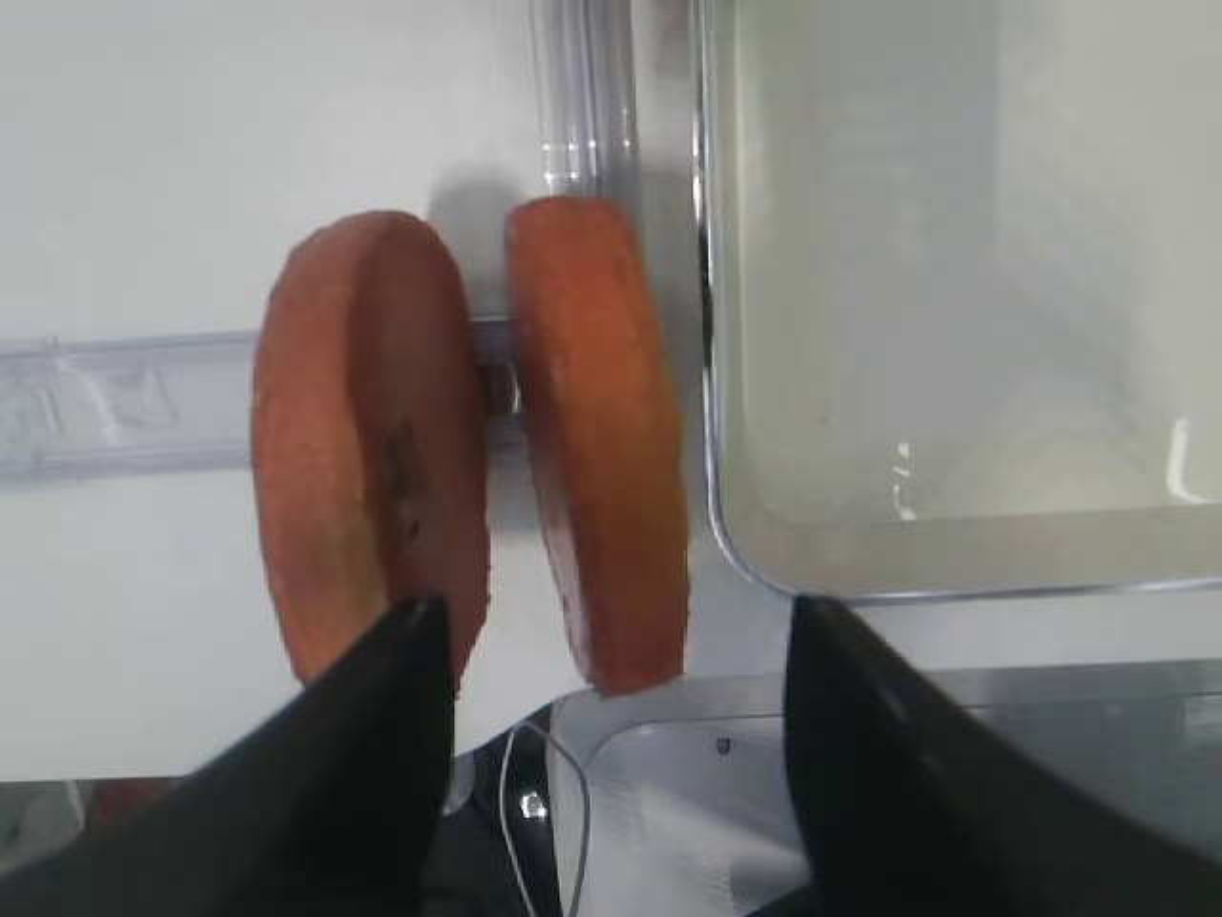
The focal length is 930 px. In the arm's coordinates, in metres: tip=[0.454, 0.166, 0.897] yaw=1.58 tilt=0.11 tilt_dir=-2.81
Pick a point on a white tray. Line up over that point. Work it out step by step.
White tray: pixel (898, 287)
Going straight down, the gripper lands at: (623, 561)
Error right in the picture ≈ 0.064 m
Error up in the picture ≈ 0.028 m
Picture right, in the arm's axes = (cos(yaw), sin(yaw)) = (cos(1.58), sin(1.58)) = (-0.009, 1.000)
Picture up, in the arm's axes = (-sin(yaw), cos(yaw)) = (-1.000, -0.009)
Move = error right * picture right + error up * picture up = 0.064 * (-0.009, 1.000) + 0.028 * (-1.000, -0.009) = (-0.029, 0.064) m
Goal = tip + move = (0.454, 0.166) + (-0.029, 0.064) = (0.425, 0.230) m
Length of the move = sqrt((-0.029)^2 + 0.064^2) = 0.070 m
Lined up before the move (within 0.02 m)? 0.070 >= 0.02, so no
